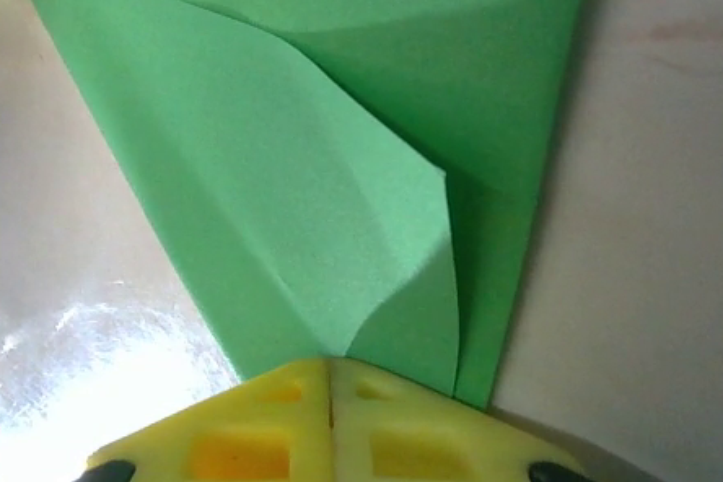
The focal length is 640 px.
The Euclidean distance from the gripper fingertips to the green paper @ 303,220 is 3 cm.
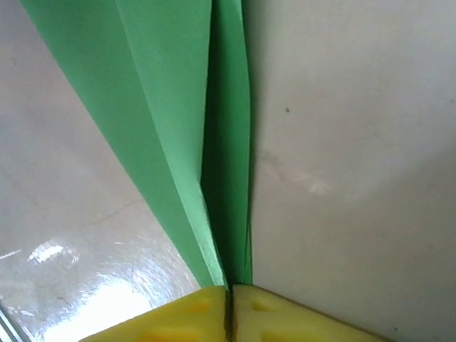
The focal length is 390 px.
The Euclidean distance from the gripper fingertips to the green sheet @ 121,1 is 7 cm.
